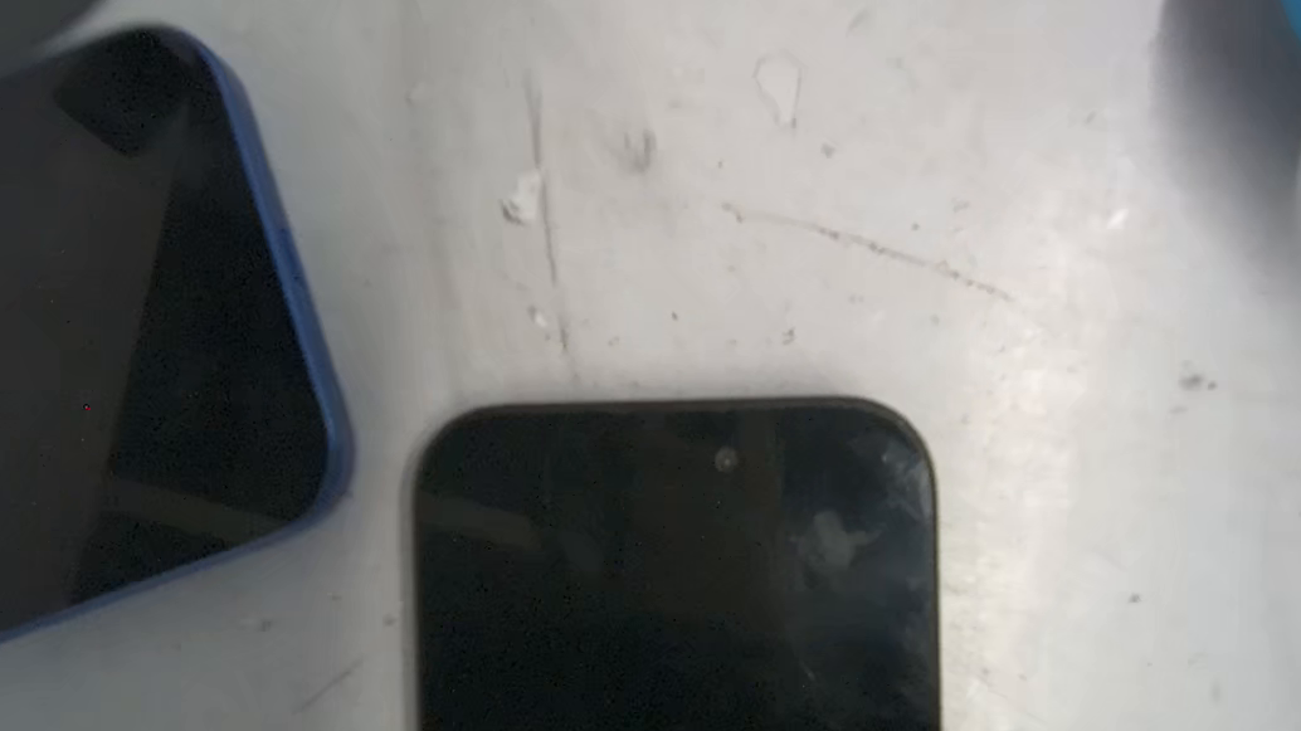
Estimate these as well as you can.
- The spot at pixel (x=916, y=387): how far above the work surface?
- Its height is 0.0 cm.
